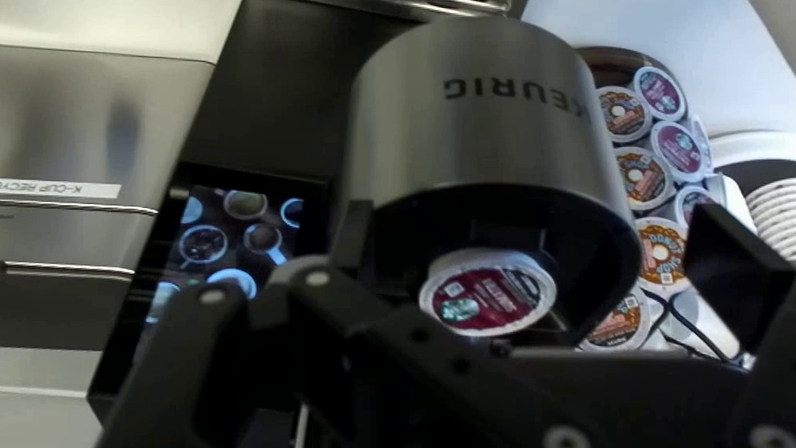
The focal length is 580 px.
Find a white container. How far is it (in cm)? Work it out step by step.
Location: (489, 296)
Endpoints: (419, 292), (556, 292)
Size in the image = 556 - 419 = 137 px
True size ~ 5.2 cm
Depth = focal length * true size / size in the image = 580 * 5.2 / 137 = 22.0 cm
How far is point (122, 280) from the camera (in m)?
0.38
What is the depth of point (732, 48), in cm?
51.0
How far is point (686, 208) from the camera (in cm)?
39.1
